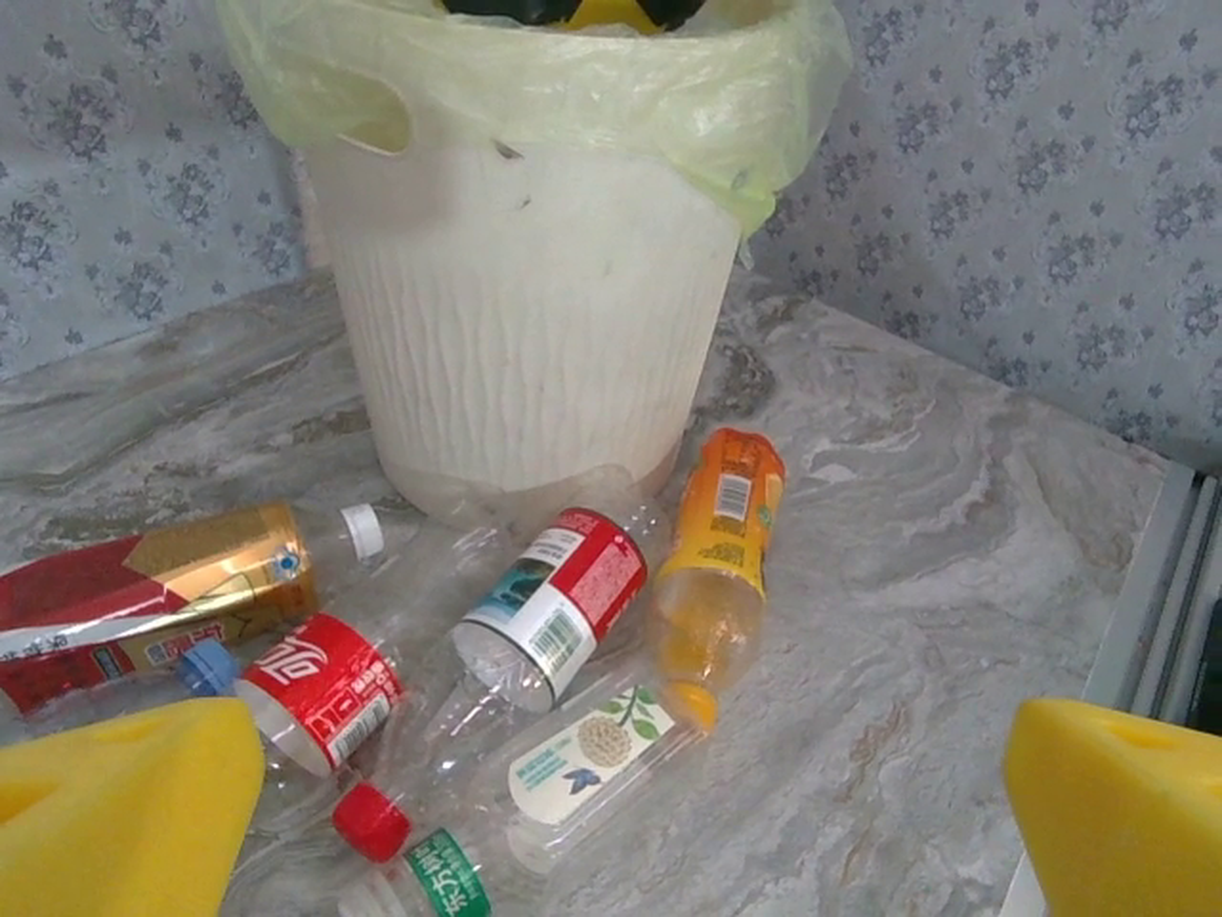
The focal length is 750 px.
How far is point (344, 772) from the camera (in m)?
0.356
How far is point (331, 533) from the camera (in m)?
0.422
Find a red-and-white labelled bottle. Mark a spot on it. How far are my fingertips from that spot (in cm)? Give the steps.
Where the fingertips would meet: at (630, 741), depth ≈ 9.3 cm
Red-and-white labelled bottle: at (554, 597), depth ≈ 36.9 cm
Forward = object depth − fingertip depth = 36.9 − 9.3 = 27.6 cm
Right of the fingertips ≈ -3.4 cm
Down from the fingertips ≈ 3.2 cm
Total distance = √(forward² + right² + down²) = √(27.6² + (-3.4)² + 3.2²) = 28.0 cm
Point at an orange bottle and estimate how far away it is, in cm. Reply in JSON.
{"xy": [718, 535], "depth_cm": 41.9}
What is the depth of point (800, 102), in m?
0.340
